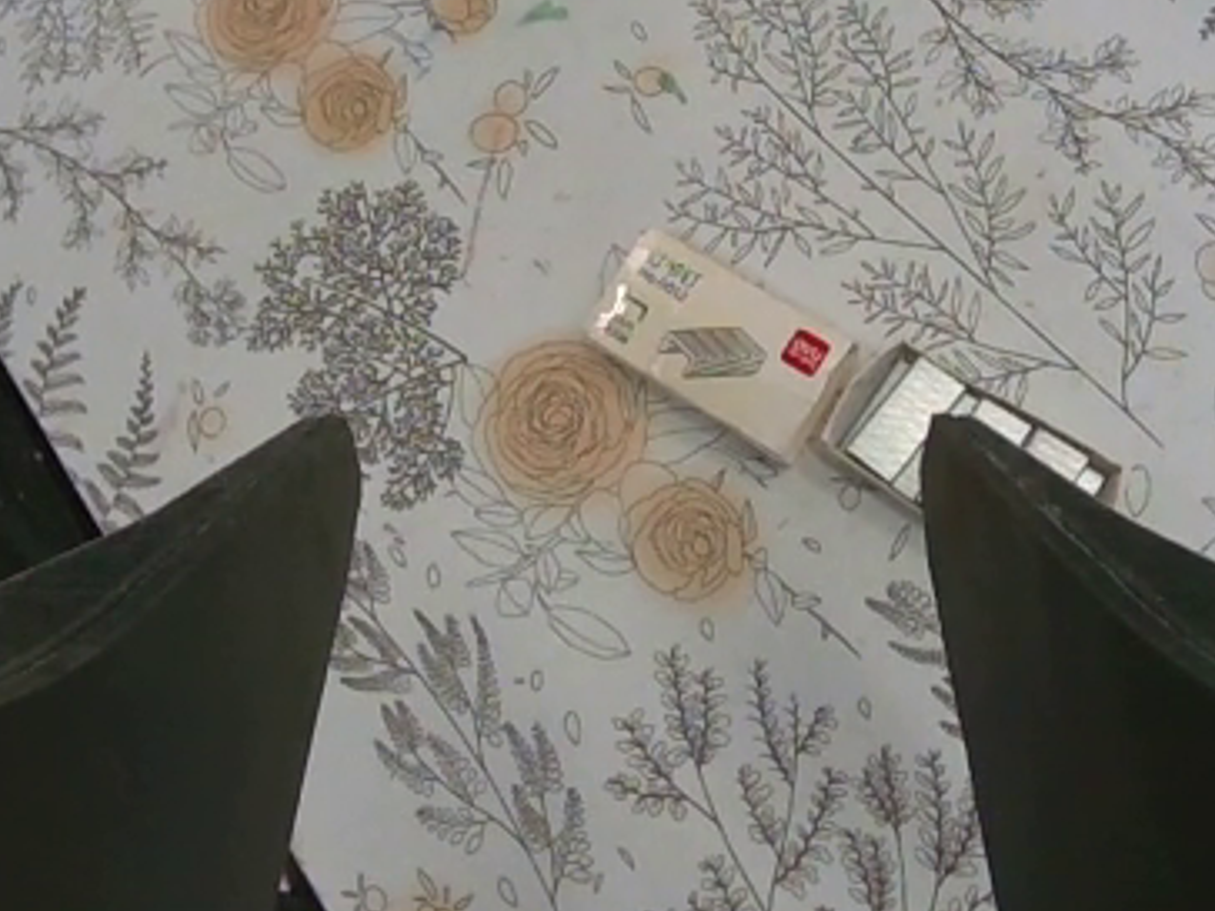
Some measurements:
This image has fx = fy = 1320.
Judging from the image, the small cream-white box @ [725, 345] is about 5.6 centimeters long.
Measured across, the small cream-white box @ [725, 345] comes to 3.0 centimeters.
